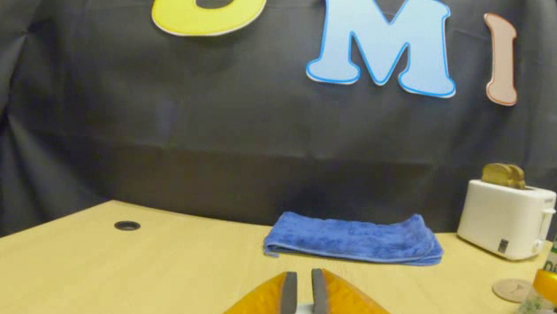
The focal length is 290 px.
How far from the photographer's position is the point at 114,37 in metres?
0.600

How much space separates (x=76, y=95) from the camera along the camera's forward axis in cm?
61.4

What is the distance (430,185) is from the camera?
62.4cm

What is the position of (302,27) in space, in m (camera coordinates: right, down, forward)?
(0.053, -0.344, 0.598)

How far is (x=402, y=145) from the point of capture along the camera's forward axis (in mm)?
614

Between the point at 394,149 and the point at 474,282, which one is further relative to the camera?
the point at 394,149

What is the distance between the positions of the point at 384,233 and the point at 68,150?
0.852m

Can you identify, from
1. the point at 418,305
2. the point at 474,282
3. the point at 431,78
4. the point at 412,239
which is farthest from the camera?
the point at 431,78

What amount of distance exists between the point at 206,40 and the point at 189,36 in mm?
47

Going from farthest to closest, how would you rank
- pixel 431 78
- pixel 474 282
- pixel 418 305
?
pixel 431 78 > pixel 474 282 > pixel 418 305

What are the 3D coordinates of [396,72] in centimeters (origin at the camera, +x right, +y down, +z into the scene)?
(27.5, -22.4, 59.6)

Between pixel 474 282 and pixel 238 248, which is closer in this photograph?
pixel 474 282

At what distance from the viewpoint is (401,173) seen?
0.623 metres

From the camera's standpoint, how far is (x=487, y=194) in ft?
1.678

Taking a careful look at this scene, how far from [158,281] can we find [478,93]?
84.5 cm

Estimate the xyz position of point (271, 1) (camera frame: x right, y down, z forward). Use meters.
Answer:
(-0.023, -0.431, 0.595)

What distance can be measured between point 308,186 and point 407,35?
19.17 inches

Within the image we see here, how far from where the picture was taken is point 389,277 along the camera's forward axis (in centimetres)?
41.6

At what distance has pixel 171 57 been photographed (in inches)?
23.98

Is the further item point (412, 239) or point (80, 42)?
point (80, 42)

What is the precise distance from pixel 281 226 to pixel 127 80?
1.792ft

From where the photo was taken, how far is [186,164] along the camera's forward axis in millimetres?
646

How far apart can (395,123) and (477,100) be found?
0.867 ft
